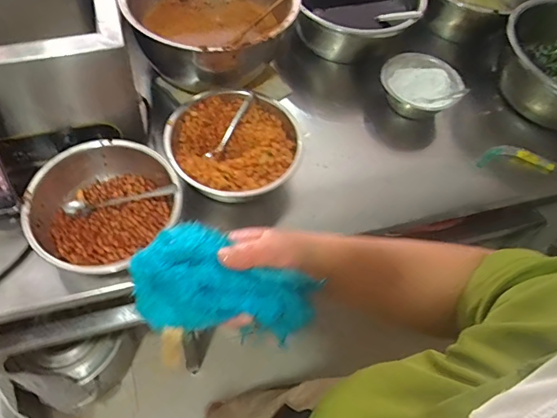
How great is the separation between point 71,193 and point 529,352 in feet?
2.090

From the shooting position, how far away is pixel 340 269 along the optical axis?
42.0 centimetres

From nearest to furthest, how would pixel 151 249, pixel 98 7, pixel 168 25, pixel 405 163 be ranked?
1. pixel 151 249
2. pixel 98 7
3. pixel 168 25
4. pixel 405 163

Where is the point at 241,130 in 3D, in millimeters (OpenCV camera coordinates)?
(-63, -132, 723)

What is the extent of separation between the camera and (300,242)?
1.304 ft

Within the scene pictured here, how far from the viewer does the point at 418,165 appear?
96.6 centimetres

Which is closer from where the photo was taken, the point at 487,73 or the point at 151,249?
the point at 151,249

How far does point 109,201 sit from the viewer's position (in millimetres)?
666

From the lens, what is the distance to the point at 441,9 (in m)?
0.905

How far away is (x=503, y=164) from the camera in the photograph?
2.780ft

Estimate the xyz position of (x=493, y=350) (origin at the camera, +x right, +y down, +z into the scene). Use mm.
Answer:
(119, 79, 256)

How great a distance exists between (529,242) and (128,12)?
1.179m

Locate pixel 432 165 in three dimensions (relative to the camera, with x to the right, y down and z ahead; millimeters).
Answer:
(320, -92, 946)

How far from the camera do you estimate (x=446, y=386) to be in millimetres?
257

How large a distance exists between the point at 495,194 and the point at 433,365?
732 mm

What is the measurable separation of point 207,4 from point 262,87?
0.691 ft

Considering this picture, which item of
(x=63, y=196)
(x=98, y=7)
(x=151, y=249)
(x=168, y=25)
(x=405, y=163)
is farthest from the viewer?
(x=405, y=163)

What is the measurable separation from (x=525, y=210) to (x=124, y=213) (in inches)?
31.47

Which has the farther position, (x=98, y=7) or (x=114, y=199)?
(x=114, y=199)

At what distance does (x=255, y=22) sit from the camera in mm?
805

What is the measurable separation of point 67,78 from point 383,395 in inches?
24.38

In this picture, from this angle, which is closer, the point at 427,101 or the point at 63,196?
the point at 63,196

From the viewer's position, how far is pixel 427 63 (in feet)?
2.794
